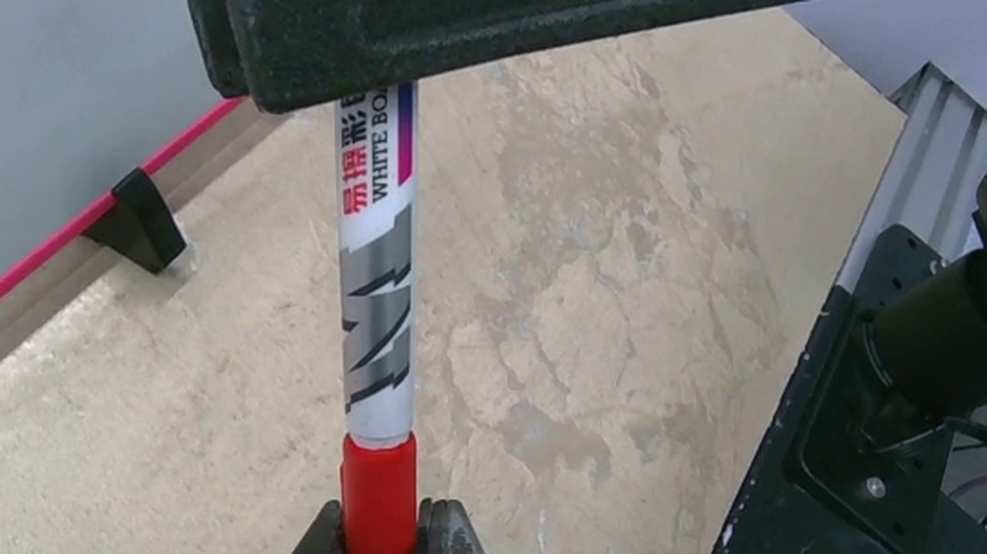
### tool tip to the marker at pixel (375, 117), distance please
approximately 8.0 centimeters

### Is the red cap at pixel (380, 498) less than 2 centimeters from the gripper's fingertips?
no

